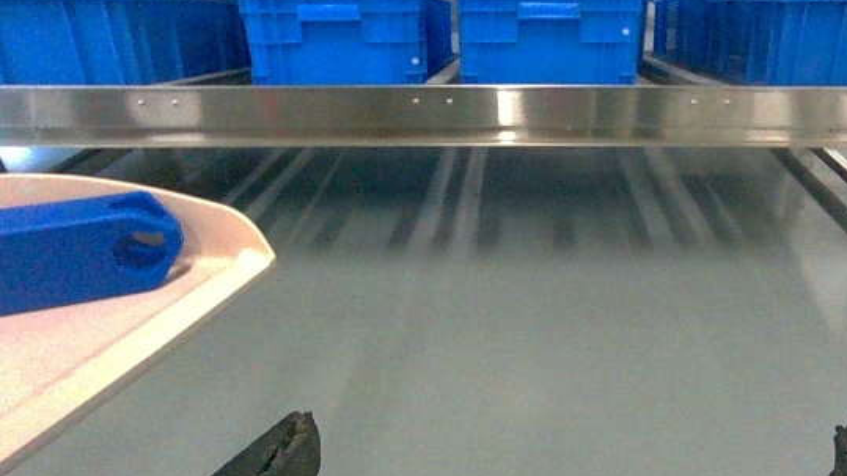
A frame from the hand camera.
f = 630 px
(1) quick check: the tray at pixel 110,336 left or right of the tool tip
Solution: left
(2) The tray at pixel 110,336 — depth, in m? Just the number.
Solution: 0.278
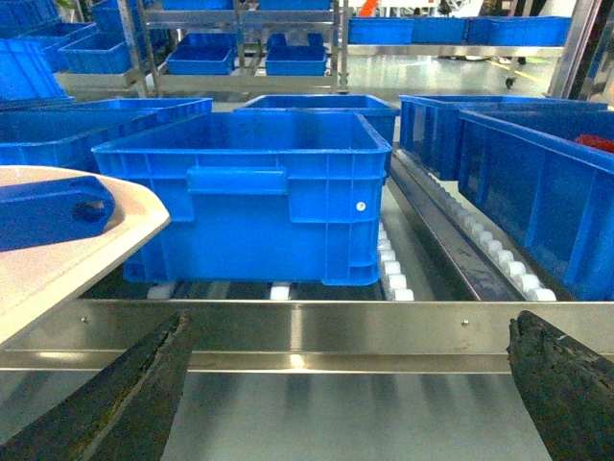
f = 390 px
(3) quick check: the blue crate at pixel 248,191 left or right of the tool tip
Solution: left
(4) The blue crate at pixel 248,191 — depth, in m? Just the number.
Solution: 0.392
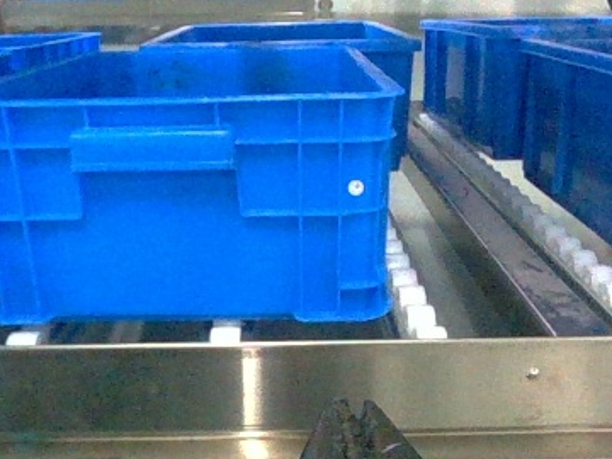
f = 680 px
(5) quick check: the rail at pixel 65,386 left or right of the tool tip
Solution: left
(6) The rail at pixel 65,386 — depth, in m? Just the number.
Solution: 0.449
